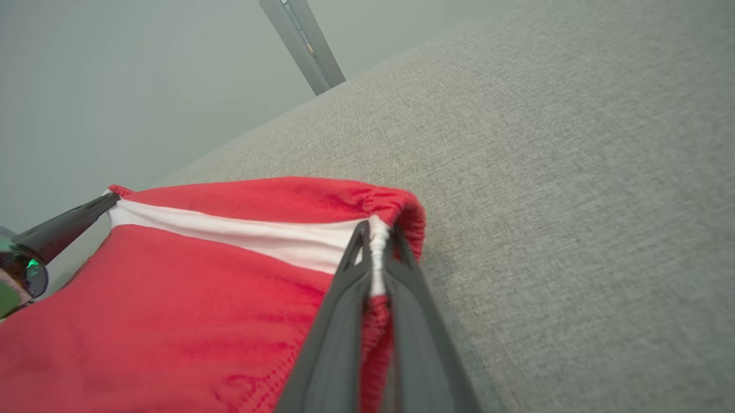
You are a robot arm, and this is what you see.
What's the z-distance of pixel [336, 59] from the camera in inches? 23.1
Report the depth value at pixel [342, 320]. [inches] 2.6
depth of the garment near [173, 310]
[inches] 6.1
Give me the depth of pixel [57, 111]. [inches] 22.2
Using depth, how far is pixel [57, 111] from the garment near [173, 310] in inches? 28.7
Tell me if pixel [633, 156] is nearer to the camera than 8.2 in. yes
